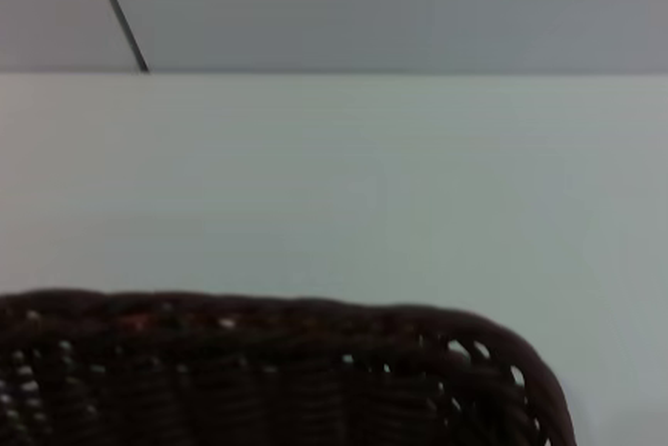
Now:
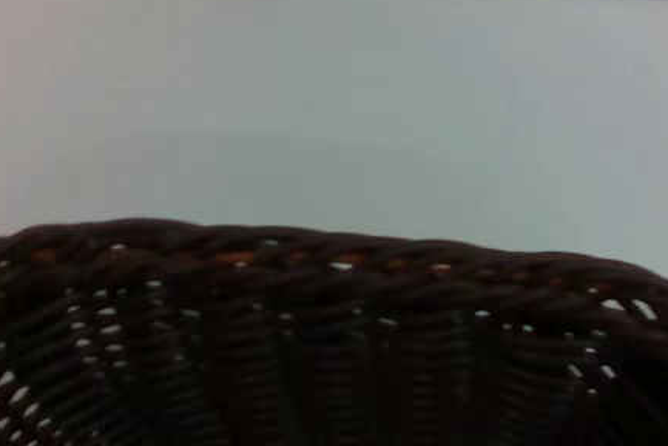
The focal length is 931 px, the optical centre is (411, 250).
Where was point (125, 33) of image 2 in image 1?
[16, 131]
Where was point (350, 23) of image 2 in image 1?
[225, 105]
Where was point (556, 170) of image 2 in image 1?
[415, 221]
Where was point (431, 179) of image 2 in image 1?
[304, 239]
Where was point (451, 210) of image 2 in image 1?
[323, 265]
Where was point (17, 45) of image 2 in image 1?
out of view
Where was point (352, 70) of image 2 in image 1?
[228, 147]
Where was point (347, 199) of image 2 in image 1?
[229, 264]
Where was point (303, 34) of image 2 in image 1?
[182, 119]
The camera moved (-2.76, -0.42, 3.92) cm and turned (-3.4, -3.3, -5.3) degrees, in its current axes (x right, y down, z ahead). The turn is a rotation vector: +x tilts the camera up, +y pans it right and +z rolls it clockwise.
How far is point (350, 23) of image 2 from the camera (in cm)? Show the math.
In image 1: (225, 105)
Lens distortion: small
With the camera's turn undone = (225, 105) rotated by (3.4, 3.3, 5.3) degrees = (295, 35)
Parallax in x = 295 - 350 = -55 px
Pixels from centre = 295 - 411 = -116 px
Depth = (focal length × move right - pixels from centre × move ahead) / parallax = (931 × (-2.76) - (-116) × 3.92) / (-55) = (-2569.56 - (-454.72)) / (-55) = -2114.84 / (-55) = 38.5 cm
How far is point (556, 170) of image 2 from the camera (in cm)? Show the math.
In image 1: (415, 221)
Lens distortion: small
With the camera's turn undone = (415, 221) rotated by (3.4, 3.3, 5.3) degrees = (474, 168)
Parallax in x = 474 - 556 = -82 px
Pixels from centre = 474 - 411 = 63 px
Depth = (focal length × move right - pixels from centre × move ahead) / parallax = (931 × (-2.76) - 63 × 3.92) / (-82) = (-2569.56 - 246.96) / (-82) = -2816.52 / (-82) = 34.3 cm
